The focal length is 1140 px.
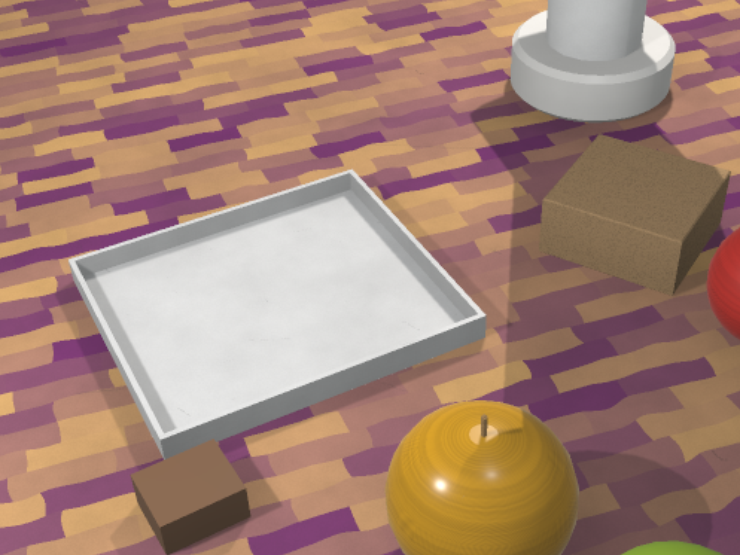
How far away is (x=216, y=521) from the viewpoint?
0.50 m

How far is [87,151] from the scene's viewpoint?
0.75 meters

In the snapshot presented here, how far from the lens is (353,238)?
2.179 feet

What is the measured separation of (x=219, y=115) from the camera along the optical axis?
781 millimetres

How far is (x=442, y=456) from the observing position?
17.49 inches

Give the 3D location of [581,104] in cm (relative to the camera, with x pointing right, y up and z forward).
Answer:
(13.7, 11.2, 74.6)

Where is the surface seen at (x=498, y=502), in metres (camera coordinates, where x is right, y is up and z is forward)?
(0.049, -0.085, 0.432)

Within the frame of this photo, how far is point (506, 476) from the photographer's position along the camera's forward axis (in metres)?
0.44

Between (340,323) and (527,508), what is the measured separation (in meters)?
0.20

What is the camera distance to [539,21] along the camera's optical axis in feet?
2.61

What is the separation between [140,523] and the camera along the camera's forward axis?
20.18 inches

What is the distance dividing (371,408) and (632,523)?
137 mm

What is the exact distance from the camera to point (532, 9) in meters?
0.88

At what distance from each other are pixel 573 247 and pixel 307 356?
16.4 centimetres

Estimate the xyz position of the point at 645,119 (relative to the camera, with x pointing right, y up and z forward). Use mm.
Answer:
(182, 104, 757)
